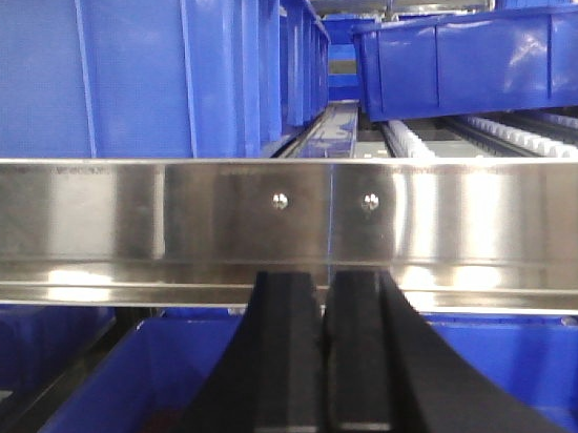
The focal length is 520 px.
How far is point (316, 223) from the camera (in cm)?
32.4
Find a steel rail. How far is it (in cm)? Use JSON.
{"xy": [320, 220], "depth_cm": 32.3}
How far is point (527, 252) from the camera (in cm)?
32.1
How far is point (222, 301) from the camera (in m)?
0.33
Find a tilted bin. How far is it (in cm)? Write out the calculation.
Location: (488, 58)
Opposite edges: (493, 11), (501, 110)
Span in the image = √((501 - 493)² + (110 - 11)²) = 99 px
Real span ≈ 17.0 cm
Depth = focal length · real span / span in the image = 520 · 17.0 / 99 = 89.3 cm
